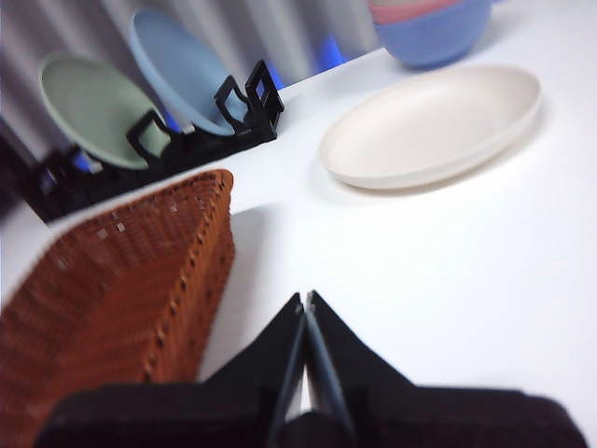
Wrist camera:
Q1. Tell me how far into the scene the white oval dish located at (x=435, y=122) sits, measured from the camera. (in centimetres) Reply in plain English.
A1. That's 42 cm.

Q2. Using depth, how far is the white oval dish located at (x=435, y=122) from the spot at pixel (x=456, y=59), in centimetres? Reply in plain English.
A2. About 18 cm apart.

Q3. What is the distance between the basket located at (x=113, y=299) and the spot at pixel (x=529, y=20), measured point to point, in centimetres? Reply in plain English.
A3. Around 60 cm, point to point.

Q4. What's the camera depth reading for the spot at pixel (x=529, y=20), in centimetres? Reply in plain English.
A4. It's 55 cm away.

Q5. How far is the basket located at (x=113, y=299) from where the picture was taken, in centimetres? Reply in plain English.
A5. Roughly 39 cm from the viewpoint.

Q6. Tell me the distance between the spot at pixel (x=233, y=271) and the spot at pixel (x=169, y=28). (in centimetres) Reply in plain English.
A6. The distance is about 43 cm.

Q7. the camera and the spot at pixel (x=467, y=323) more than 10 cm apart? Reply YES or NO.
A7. YES

